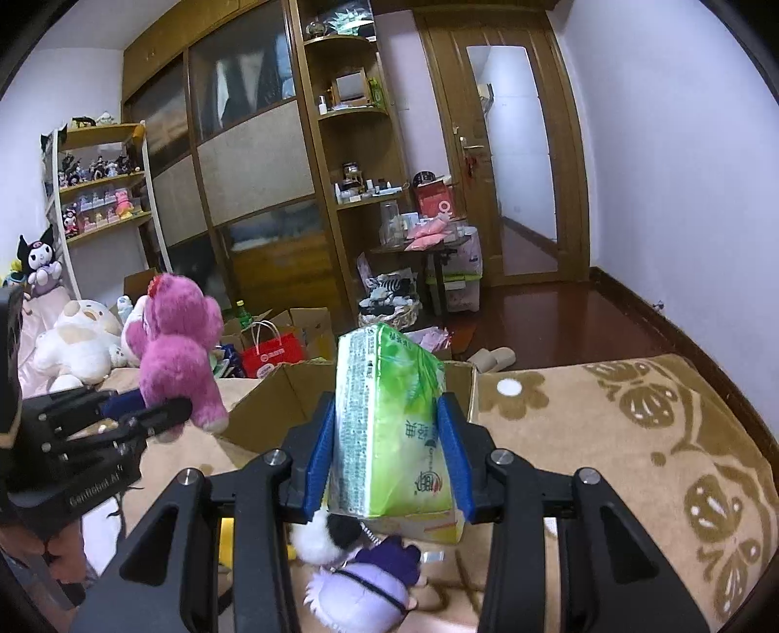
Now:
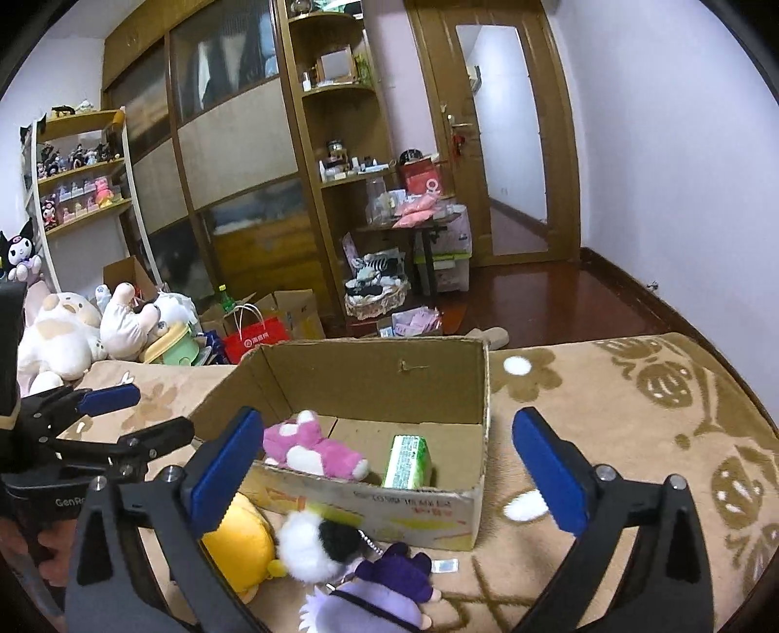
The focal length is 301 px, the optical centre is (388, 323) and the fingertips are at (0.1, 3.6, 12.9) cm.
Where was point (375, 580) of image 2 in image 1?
[371, 562]
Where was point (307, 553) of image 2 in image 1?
[315, 539]
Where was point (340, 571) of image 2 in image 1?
[342, 556]
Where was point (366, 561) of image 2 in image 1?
[365, 549]
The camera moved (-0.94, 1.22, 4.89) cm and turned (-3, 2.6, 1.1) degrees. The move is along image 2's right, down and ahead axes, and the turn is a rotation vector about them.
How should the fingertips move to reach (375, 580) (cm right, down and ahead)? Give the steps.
In image 1: (371, 562)
Lens distortion: too large to triangulate
Depth ≈ 14.9 cm
Right of the camera ≈ -0.9 cm
Down from the camera ≈ 17.5 cm
From the fingertips = (right, down, depth) − fingertips = (-0.9, 17.5, 14.9) − (0.1, 3.6, 12.9) = (-1.0, 13.9, 2.0) cm
Between the fingers? no
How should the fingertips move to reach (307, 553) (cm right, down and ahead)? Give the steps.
In image 1: (315, 539)
Lens distortion: too large to triangulate
Depth ≈ 16.0 cm
Right of the camera ≈ -5.7 cm
Down from the camera ≈ 16.1 cm
From the fingertips = (right, down, depth) − fingertips = (-5.7, 16.1, 16.0) − (0.1, 3.6, 12.9) = (-5.8, 12.5, 3.1) cm
Between the fingers? no
